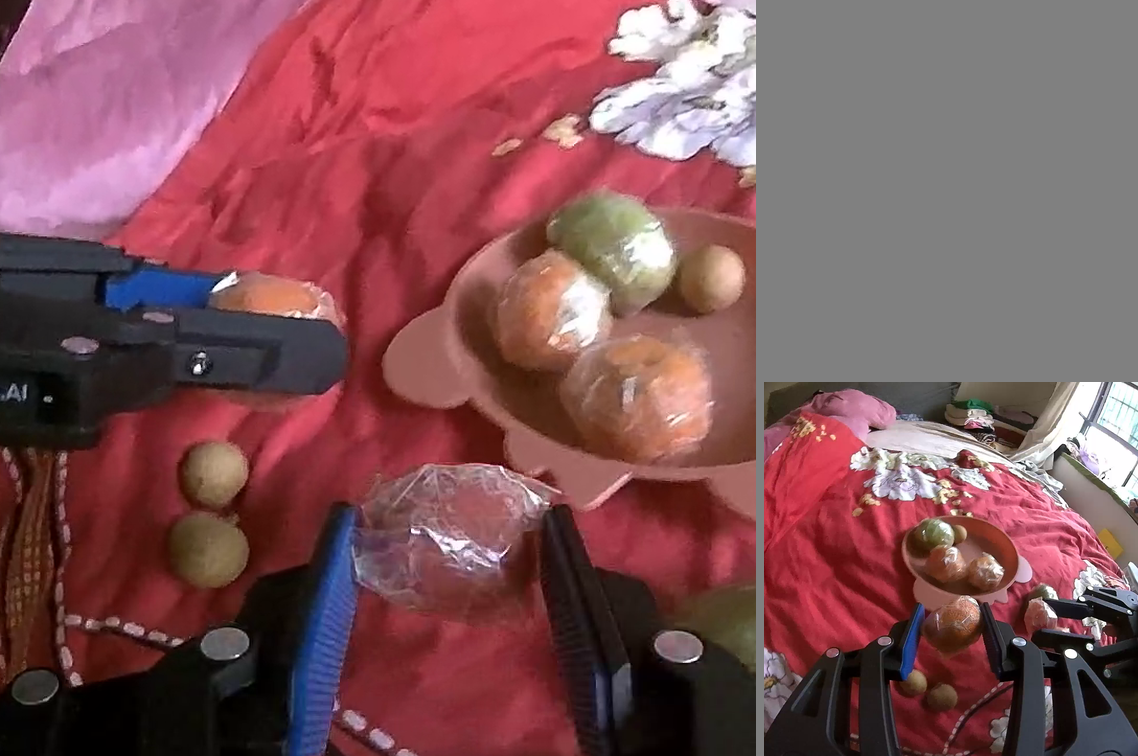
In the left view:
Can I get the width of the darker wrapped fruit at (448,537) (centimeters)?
Maybe 3.0 cm.
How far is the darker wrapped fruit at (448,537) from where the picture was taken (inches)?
4.2 in from the camera.
